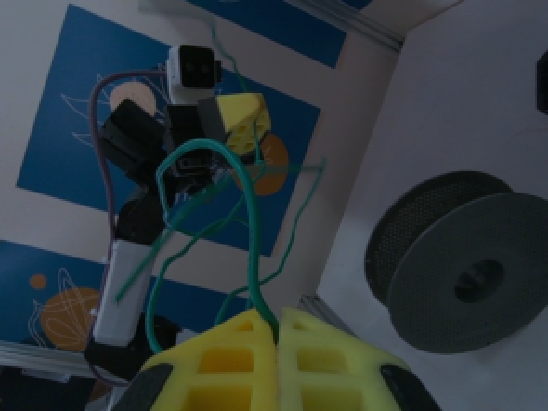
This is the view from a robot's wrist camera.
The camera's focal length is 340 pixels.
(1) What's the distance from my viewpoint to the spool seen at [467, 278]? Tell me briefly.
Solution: Maybe 36.3cm.
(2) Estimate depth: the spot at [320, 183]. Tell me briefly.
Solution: Estimated at 90.7cm.
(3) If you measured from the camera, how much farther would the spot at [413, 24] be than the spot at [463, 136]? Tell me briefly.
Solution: Something like 24.4cm.
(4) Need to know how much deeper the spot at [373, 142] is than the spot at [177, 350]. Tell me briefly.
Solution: The spot at [373, 142] sits 76.3cm further back.
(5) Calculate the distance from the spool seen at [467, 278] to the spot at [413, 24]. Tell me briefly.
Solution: Close to 69.2cm.
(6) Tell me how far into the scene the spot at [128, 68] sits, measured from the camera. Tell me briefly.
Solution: 76.0cm or so.
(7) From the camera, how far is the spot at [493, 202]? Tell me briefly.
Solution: The camera is 31.1cm from the spot at [493, 202].
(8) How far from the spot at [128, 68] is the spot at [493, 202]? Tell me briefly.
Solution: The distance is about 76.4cm.
